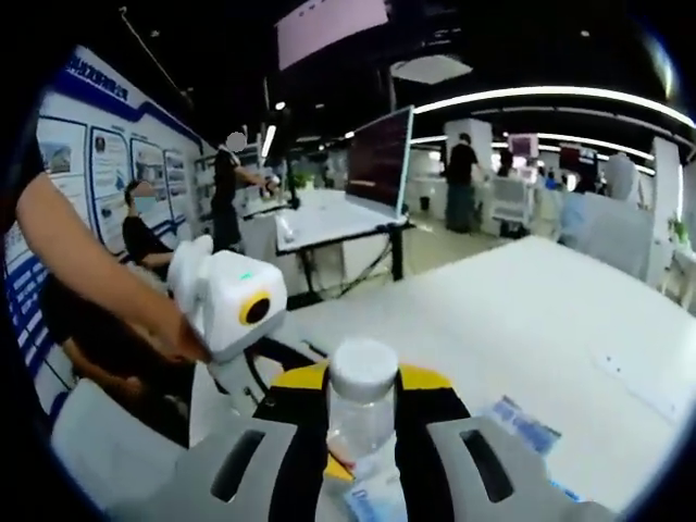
point-to-point distance point x=280, y=290–point x=381, y=203 (cm) ... 41.3
depth of point x=387, y=451 (cm) ... 18.2
measured depth of point x=446, y=182 (cm) ... 319.8
farther target (point x=449, y=227, point x=220, y=275) ... point x=449, y=227
d(point x=449, y=227, point x=446, y=182) (cm) ... 72.6
